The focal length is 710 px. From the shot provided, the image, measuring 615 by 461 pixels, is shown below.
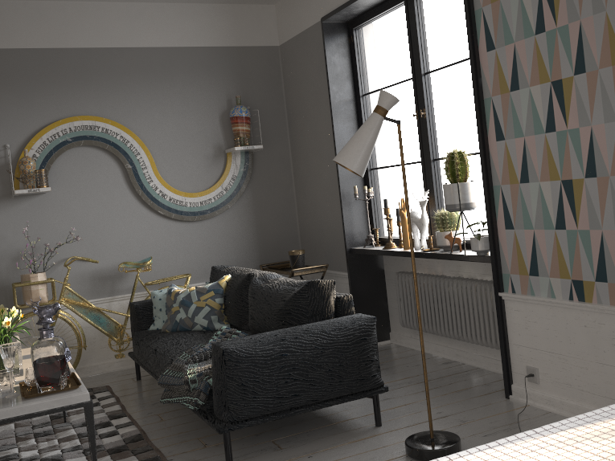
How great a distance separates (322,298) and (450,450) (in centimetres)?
104

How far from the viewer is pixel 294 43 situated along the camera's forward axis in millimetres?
6096

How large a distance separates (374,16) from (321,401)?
2.97 m

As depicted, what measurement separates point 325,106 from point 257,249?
145 cm

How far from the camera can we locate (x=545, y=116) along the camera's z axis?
11.5 ft

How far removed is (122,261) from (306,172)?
1.72 meters

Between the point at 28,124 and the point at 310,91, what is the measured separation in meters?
2.26

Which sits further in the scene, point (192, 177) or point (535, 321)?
point (192, 177)

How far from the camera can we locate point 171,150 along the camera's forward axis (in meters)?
6.01

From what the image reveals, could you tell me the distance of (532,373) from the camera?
3833 mm

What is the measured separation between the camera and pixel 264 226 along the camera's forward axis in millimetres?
6351

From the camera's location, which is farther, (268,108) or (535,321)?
(268,108)

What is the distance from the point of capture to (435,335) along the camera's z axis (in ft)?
17.0

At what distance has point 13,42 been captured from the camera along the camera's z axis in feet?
18.0

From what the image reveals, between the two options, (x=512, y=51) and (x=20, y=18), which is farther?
(x=20, y=18)

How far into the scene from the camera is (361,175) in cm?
325

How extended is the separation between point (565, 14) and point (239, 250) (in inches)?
144

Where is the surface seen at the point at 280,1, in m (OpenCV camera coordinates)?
(-0.24, -2.04, 6.25)

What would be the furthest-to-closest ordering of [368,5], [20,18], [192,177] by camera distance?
[192,177] > [20,18] > [368,5]

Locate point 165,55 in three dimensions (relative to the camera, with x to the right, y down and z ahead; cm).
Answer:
(-121, -148, 598)

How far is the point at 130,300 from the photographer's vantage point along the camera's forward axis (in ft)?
18.6

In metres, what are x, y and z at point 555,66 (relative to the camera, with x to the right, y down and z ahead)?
(1.21, -0.80, 3.41)

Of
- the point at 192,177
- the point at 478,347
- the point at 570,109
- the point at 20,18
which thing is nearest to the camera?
the point at 570,109
